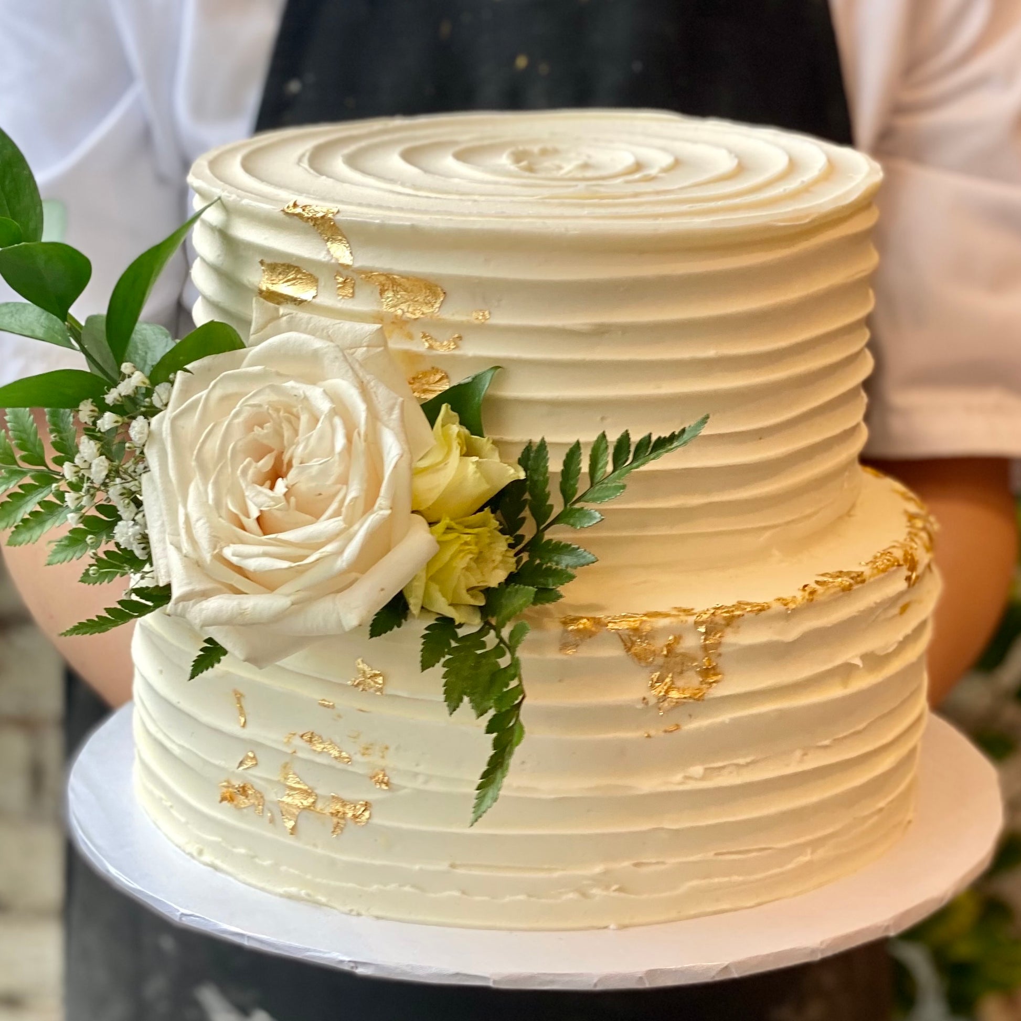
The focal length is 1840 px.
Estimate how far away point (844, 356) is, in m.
0.598
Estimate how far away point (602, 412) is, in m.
0.550
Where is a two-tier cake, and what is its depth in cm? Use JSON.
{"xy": [686, 588], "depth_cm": 56.4}
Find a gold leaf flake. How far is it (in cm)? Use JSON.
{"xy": [405, 294], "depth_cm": 54.8}
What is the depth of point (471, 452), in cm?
53.7
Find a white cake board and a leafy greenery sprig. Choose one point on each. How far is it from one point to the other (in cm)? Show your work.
White cake board: at (554, 957), depth ≈ 55.2 cm
Leafy greenery sprig: at (532, 573), depth ≈ 53.2 cm
Gap in the image plane ≈ 11.6 cm
Depth gap = 55.2 − 53.2 = 2.0 cm
Distance = √(gap in the image plane² + depth gap²) = √(11.6² + 2.0²) = 11.8 cm
